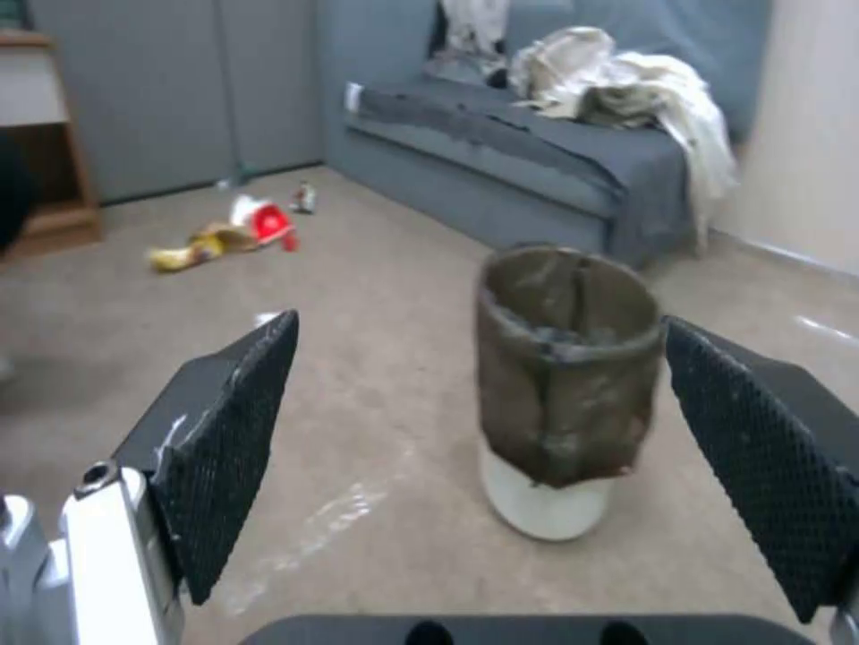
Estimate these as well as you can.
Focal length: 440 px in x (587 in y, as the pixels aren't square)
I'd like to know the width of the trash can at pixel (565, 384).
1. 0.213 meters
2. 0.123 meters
1
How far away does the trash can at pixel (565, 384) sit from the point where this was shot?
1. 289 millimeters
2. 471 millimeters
2
